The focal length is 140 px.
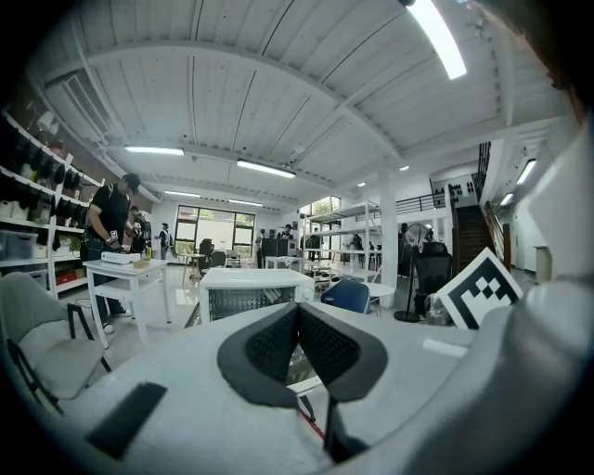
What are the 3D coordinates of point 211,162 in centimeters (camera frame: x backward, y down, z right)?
(-284.0, -166.8, -204.2)

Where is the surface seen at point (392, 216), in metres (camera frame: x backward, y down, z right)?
(-2.342, -0.301, 1.800)

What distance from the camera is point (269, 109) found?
159.1 centimetres

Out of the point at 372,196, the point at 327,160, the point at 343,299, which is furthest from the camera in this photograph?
the point at 372,196

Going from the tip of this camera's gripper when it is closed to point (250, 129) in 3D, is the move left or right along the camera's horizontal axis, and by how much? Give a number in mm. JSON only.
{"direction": "left", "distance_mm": 785}

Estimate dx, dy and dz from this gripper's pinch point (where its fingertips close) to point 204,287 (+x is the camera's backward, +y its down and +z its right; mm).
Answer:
(-274, 121, -301)

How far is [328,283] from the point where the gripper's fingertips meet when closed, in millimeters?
2954

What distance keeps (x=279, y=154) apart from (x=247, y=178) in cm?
148.4

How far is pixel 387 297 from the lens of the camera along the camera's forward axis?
84.76 inches

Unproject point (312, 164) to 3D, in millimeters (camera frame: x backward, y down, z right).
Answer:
(-3023, -1563, 357)

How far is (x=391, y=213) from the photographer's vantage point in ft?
7.710

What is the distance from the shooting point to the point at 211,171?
3.214 meters

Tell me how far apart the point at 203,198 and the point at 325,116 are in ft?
14.863

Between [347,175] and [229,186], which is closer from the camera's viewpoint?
[347,175]

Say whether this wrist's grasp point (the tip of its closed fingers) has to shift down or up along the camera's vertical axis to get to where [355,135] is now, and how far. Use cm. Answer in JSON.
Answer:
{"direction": "up", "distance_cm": 171.4}

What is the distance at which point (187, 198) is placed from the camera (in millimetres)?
4092

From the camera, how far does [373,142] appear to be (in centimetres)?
209.7

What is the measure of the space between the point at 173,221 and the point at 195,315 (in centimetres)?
519.0

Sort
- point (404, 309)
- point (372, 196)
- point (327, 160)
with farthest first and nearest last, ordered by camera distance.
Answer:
point (372, 196)
point (327, 160)
point (404, 309)

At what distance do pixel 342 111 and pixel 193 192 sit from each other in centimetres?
469.3

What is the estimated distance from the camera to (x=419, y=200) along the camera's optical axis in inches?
244.86

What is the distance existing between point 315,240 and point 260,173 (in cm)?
235.6

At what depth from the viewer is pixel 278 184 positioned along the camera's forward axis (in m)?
4.101

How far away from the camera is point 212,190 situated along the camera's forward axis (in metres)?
3.909

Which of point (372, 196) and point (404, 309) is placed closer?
point (404, 309)

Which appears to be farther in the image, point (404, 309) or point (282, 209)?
point (282, 209)

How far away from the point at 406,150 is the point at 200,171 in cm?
479.4
